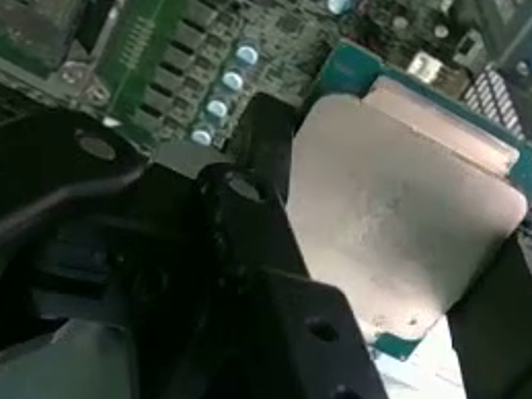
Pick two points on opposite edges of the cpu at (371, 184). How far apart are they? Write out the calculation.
Physical span ~ 4.2 cm
Endpoints: (296, 130), (484, 267)
Apparent span = sqrt((484 - 296)**2 + (267 - 130)**2) = 233 px
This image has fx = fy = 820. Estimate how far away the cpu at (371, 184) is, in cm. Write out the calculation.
Depth = focal length * physical span / apparent span = 820 * 4.2 / 233 = 14.8 cm
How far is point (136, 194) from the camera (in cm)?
10.8
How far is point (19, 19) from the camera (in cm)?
31.6
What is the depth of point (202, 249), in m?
0.10
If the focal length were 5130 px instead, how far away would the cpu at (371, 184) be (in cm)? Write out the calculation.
Depth = focal length * physical span / apparent span = 5130 * 4.2 / 233 = 92.5 cm
